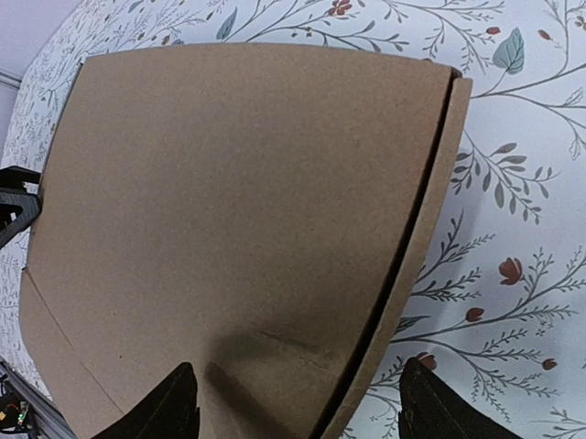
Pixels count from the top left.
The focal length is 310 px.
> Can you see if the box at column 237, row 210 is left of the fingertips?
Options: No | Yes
Yes
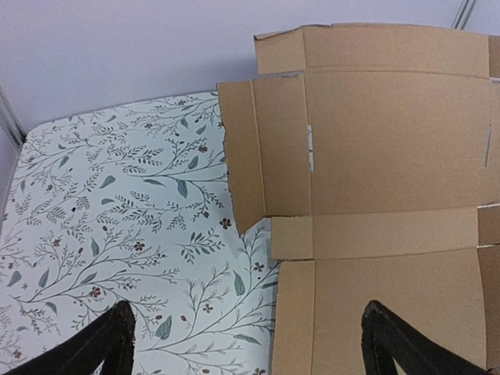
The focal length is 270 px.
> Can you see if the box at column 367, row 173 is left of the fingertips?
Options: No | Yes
No
